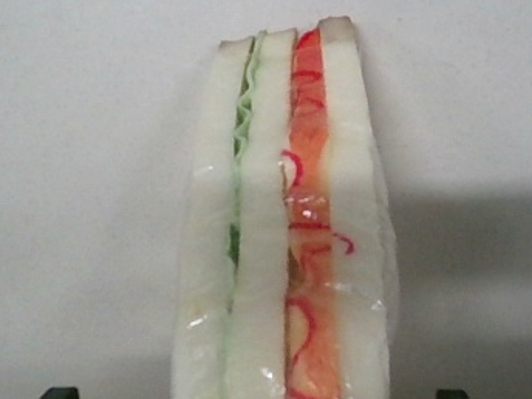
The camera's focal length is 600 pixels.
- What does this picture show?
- A wrapped white-bread sandwich with green and reddish-orange fillings stands on a pale surface, with dark tips at the bottom corners of the view.
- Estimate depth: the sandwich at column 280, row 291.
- 13.2 centimeters.
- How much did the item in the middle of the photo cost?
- Can't tell from the photo.
